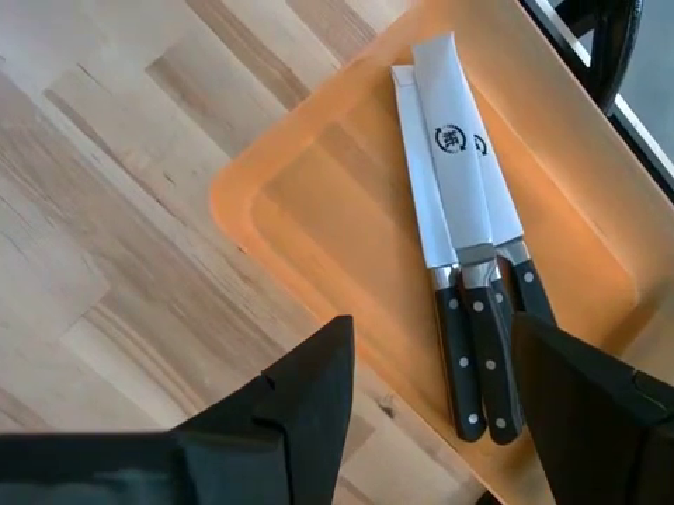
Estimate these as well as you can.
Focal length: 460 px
### State whether the knife blade at (461,155) appears left or right of the gripper.
A) left
B) right
B) right

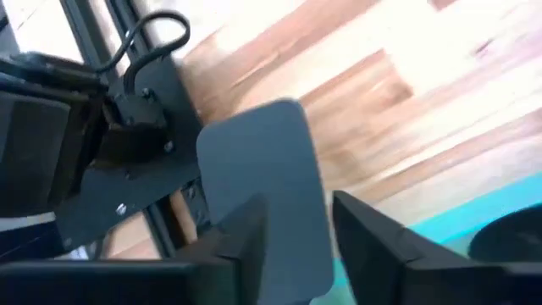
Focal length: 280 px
### State whether the grey spatula at (267,177) appears left or right of the gripper.
A) right
B) left
B) left

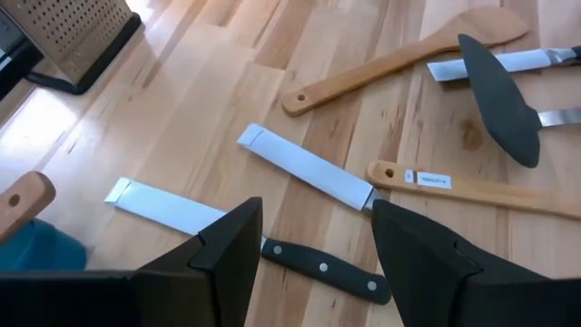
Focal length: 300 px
### State whether the black-handled knife at (323,268) appears left or right of the gripper.
A) left
B) right
B) right

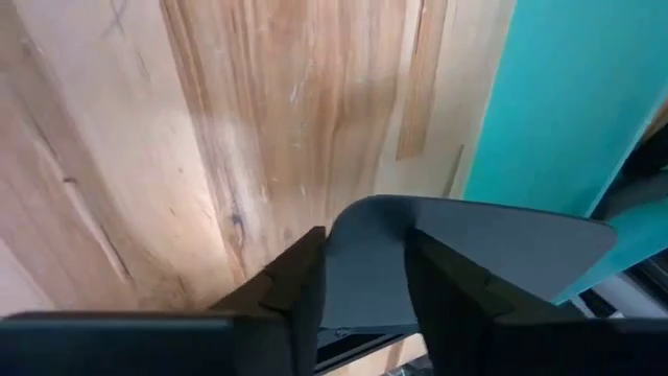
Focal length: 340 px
### State whether the grey spatula blade at (471,245) appears left or right of the gripper.
A) left
B) right
B) right

